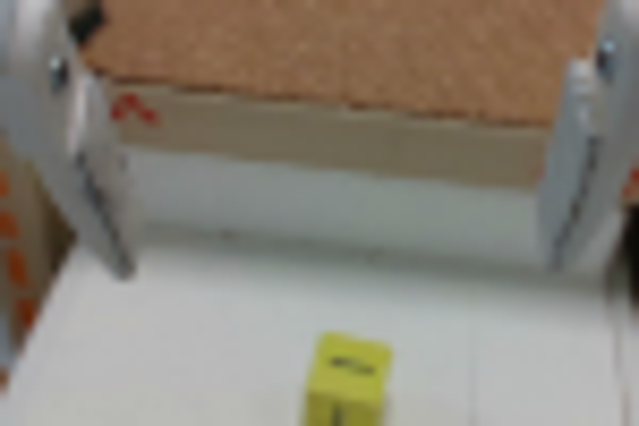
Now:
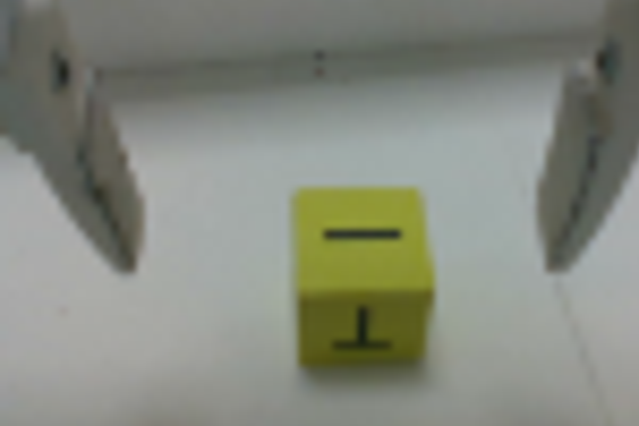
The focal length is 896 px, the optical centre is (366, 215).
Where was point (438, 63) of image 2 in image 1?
[445, 269]
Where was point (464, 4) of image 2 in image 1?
[467, 236]
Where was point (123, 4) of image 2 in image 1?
[259, 199]
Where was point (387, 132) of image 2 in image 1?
[399, 306]
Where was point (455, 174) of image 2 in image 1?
[432, 342]
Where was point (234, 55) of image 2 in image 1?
[319, 238]
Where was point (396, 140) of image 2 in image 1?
[402, 313]
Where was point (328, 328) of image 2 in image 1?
[320, 414]
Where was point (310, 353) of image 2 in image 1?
out of view
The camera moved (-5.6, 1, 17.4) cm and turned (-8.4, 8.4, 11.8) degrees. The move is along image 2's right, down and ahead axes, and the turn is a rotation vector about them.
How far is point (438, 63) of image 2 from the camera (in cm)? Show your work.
Match in image 1: (445, 269)
Lens distortion: small
With the camera's turn undone = (445, 269) rotated by (8.4, -8.4, -11.8) degrees = (310, 134)
Parallax in x = 310 − 438 = -128 px
Pixels from centre = 310 − 366 = -56 px
Depth = (focal length × move right − pixels from centre × move ahead) / parallax = (896 × (-5.6) − (-56) × 17.4) / (-128) = (-5017.6 − (-974.4)) / (-128) = -4043.2 / (-128) = 31.6 cm
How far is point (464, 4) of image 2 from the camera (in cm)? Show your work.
Match in image 1: (467, 236)
Lens distortion: small
With the camera's turn undone = (467, 236) rotated by (8.4, -8.4, -11.8) degrees = (325, 97)
Parallax in x = 325 − 464 = -139 px
Pixels from centre = 325 − 366 = -41 px
Depth = (focal length × move right − pixels from centre × move ahead) / parallax = (896 × (-5.6) − (-41) × 17.4) / (-139) = (-5017.6 − (-713.4)) / (-139) = -4304.2 / (-139) = 31.0 cm
